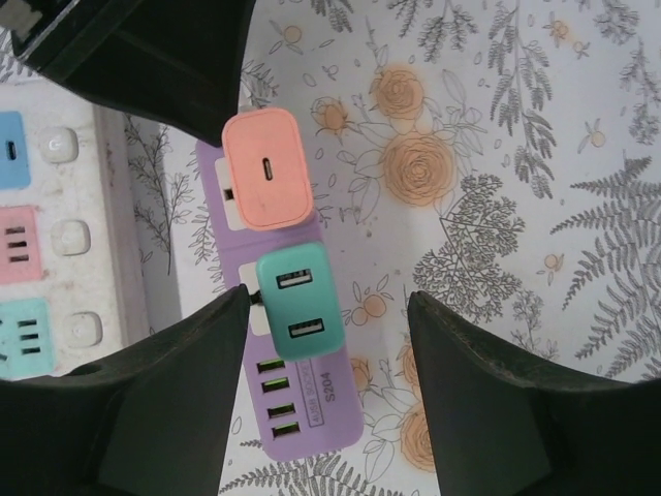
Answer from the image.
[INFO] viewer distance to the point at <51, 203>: 0.181 m
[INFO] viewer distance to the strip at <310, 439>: 0.189 m
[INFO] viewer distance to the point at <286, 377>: 0.188 m
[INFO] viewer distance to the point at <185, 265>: 0.214 m
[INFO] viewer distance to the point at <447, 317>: 0.112 m
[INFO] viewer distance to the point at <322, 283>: 0.143 m
